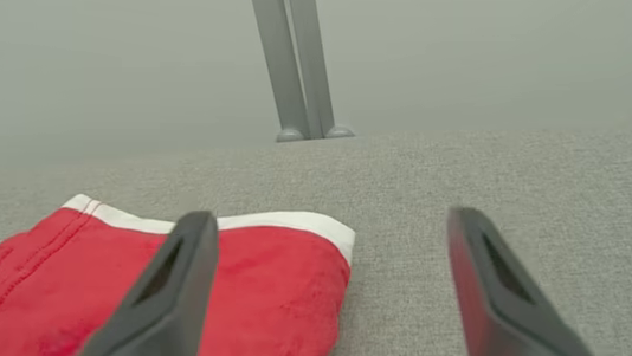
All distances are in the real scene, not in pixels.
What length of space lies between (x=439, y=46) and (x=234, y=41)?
0.841 ft

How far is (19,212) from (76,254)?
0.191m

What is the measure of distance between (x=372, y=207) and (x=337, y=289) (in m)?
0.107

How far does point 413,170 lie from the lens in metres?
0.393

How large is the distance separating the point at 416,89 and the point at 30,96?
1.770 feet

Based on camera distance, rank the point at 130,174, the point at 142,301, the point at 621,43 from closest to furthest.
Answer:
the point at 142,301, the point at 130,174, the point at 621,43

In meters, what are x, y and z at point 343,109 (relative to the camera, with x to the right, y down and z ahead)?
(0.037, -0.089, 0.769)

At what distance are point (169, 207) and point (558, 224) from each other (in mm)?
241

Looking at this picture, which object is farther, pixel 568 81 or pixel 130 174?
pixel 568 81

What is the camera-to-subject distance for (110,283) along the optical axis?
25.4 cm

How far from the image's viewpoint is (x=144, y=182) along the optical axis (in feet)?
1.441

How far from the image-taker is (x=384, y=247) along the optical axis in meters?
0.317

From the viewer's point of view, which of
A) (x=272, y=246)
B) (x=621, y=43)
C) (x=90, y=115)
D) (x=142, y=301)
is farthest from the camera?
(x=90, y=115)

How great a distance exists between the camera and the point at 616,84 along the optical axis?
27.65 inches

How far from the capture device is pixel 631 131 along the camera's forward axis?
40.0cm

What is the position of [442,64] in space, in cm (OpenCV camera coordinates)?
(15.5, -13.9, 71.8)

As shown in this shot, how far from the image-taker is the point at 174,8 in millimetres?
734

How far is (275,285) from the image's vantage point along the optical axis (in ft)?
0.793

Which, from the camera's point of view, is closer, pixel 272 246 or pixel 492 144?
pixel 272 246

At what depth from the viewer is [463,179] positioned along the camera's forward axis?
1.214 ft

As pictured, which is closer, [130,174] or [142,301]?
[142,301]

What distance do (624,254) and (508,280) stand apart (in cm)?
23.1

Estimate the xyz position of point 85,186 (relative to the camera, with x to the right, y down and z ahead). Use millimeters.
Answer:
(-177, 7, 448)
